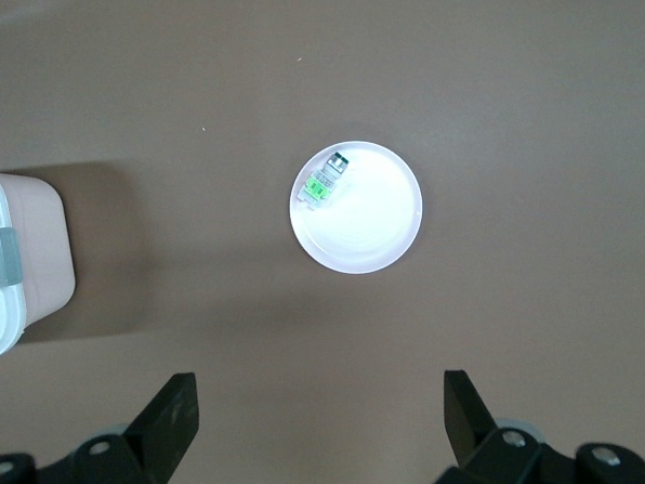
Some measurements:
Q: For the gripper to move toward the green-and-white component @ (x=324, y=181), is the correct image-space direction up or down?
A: Up
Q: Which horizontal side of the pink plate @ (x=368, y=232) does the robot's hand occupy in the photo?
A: Left
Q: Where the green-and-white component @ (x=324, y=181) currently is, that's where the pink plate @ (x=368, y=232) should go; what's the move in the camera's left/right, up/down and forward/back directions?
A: Left: 2.4 in, up: 2.7 in and back: 1.2 in
